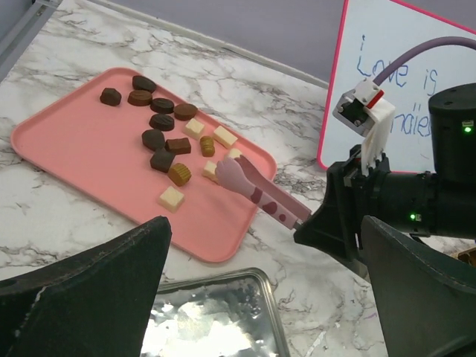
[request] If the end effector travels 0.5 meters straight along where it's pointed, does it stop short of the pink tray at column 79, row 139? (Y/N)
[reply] N
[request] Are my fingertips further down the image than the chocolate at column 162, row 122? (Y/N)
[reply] Y.
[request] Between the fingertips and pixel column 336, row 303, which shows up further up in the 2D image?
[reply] In the 2D image, the fingertips appear further up.
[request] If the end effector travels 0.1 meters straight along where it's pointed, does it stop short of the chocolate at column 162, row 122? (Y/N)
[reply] Y
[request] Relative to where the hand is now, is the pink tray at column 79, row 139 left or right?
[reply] The answer is left.
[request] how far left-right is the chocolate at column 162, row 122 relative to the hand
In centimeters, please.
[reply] Approximately 16.6 centimeters left.
